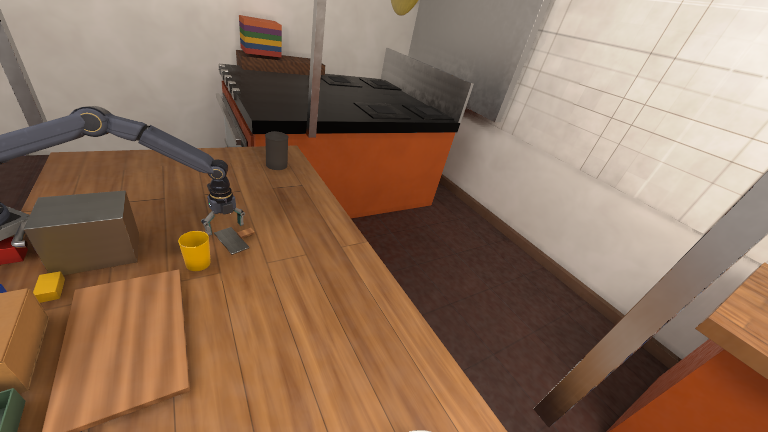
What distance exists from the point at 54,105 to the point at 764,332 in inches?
180.09

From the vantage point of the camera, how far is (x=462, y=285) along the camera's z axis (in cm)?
239.4

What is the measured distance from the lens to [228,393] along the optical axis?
0.66 meters

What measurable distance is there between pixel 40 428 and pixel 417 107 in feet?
9.32

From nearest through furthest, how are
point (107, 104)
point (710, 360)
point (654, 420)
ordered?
1. point (710, 360)
2. point (654, 420)
3. point (107, 104)

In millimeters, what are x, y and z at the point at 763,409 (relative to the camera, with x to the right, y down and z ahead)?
(1371, 699, 1119)

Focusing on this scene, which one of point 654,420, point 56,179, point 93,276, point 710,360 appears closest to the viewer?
point 93,276

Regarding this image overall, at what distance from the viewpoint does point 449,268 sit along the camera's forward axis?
2.53 m

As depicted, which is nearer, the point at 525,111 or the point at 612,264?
the point at 612,264

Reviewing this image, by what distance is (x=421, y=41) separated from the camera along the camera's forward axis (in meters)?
3.58

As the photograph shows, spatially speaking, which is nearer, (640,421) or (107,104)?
(640,421)

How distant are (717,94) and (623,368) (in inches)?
69.06

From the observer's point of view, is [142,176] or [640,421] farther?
[640,421]

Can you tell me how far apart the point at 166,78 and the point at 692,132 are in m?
4.04

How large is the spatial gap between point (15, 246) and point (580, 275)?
3149mm

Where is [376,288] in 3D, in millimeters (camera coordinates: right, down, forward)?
(-24, 232, 991)

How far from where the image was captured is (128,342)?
692mm

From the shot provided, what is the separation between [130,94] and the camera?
9.067 feet

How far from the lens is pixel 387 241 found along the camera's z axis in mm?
2658

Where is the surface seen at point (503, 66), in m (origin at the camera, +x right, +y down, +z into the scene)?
(1.058, -1.323, 2.741)

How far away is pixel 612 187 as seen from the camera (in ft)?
7.52

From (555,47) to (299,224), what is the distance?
2.54 m

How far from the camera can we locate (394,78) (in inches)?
137.61
